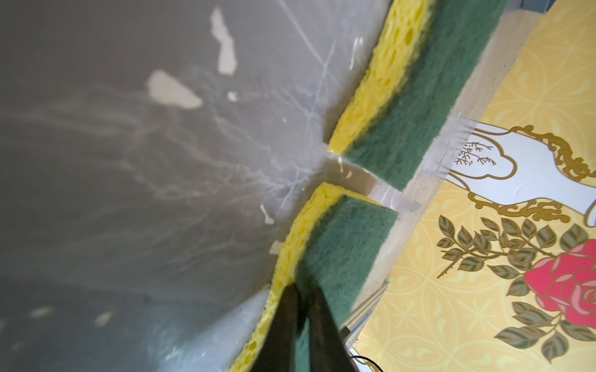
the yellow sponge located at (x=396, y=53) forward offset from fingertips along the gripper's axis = 0.020 metres
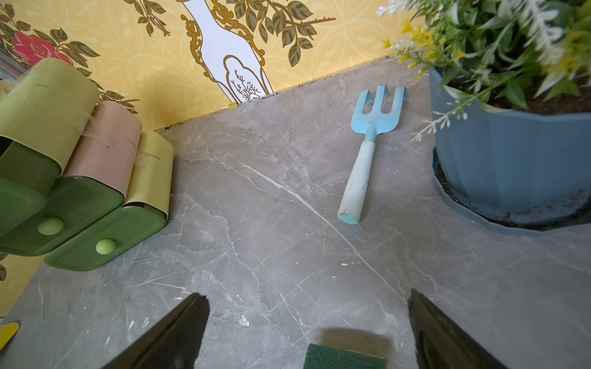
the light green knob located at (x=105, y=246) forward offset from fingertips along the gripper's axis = 0.204 metres
